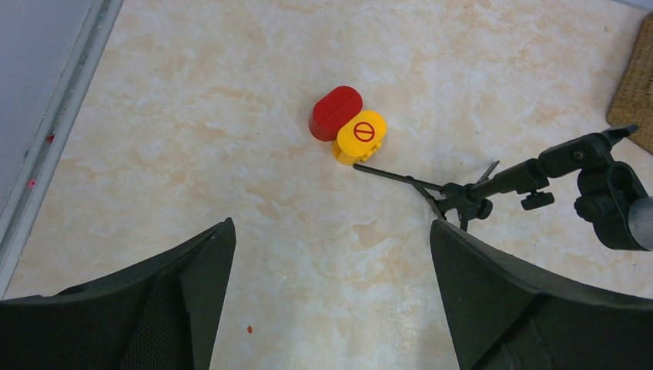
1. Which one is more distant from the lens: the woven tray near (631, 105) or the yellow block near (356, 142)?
the woven tray
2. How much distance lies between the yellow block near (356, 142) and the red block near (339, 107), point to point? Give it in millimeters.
44 mm
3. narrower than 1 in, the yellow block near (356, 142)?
no
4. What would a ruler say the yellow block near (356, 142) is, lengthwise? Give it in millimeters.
69 mm
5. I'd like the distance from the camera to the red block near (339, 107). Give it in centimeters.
37 cm
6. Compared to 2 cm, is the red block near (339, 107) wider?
yes
